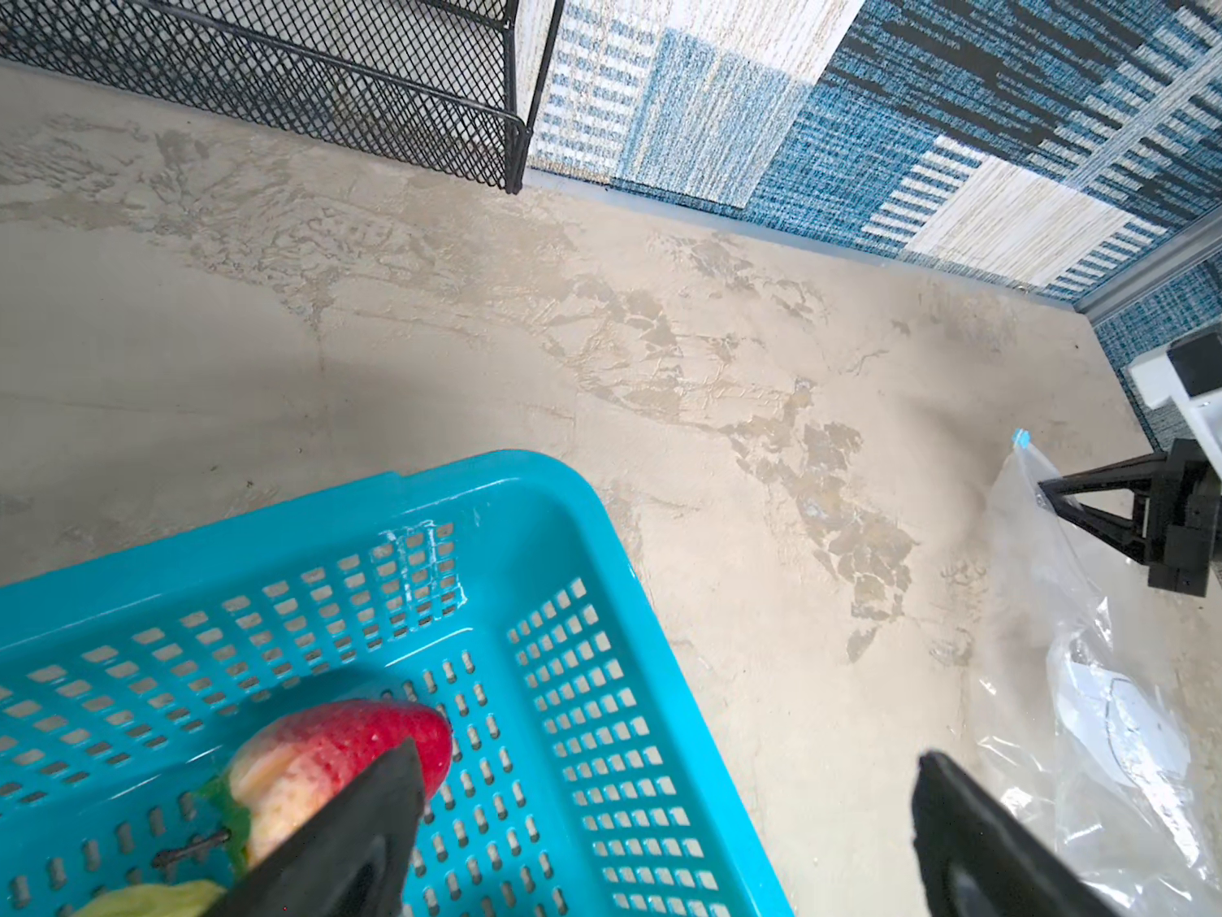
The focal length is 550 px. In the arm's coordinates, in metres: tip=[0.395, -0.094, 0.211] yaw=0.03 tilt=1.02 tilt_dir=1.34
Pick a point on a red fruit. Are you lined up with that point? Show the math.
Red fruit: at (292, 767)
Going straight down, the gripper lands at: (496, 792)
Error right in the picture ≈ -0.074 m
Error up in the picture ≈ 0.007 m
Picture right, in the arm's axes = (cos(yaw), sin(yaw)) = (cos(0.03), sin(0.03)) = (1.000, 0.030)
Picture up, in the arm's axes = (-sin(yaw), cos(yaw)) = (-0.030, 1.000)
Move = error right × picture right + error up × picture up = -0.074 × (1.000, 0.030) + 0.007 × (-0.030, 1.000) = (-0.074, 0.005) m
Goal = tip + move = (0.395, -0.094) + (-0.074, 0.005) = (0.321, -0.089) m
Length of the move = √((-0.074)² + 0.005²) = 0.074 m
Lined up (within 0.02 m)? 0.074 ≥ 0.02, so no
